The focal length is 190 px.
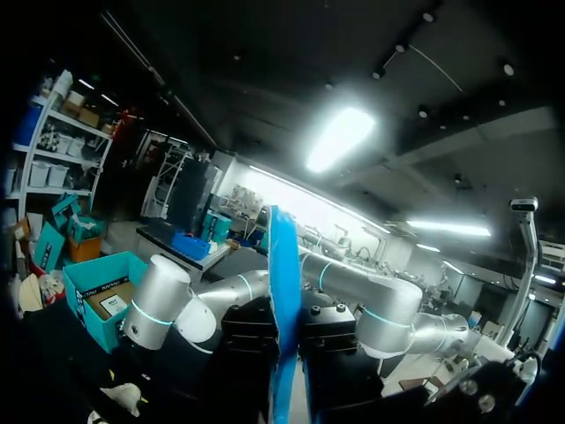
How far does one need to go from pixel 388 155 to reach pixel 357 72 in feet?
4.543

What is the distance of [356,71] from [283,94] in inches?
46.54

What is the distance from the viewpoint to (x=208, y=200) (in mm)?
1828

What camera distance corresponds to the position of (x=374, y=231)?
5245mm

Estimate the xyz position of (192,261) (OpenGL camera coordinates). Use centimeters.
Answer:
(-76.3, -31.7, -124.5)

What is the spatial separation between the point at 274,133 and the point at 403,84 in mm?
3147

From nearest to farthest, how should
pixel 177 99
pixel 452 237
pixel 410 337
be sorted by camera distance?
pixel 410 337
pixel 177 99
pixel 452 237

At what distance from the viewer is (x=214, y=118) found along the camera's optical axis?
3.621m

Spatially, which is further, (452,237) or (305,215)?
(305,215)

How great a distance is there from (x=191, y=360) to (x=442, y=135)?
8.189 feet

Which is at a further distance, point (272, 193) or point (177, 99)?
point (272, 193)

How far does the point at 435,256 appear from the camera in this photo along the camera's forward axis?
4.304 metres

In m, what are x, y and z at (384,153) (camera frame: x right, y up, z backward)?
(1.480, 1.078, -2.614)

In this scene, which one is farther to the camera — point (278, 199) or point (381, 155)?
point (278, 199)

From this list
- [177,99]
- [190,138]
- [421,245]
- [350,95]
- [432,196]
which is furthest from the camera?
[421,245]

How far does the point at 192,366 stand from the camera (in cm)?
40.9

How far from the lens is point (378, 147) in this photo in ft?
8.473

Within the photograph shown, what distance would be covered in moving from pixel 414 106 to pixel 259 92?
7.072ft

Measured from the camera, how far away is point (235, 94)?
2.767 metres

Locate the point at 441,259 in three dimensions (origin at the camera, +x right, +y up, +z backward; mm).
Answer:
(4490, -1179, -4202)

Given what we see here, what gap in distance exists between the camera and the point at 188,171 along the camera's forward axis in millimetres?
1606

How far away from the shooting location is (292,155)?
4688 mm

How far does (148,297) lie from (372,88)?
2.345 metres
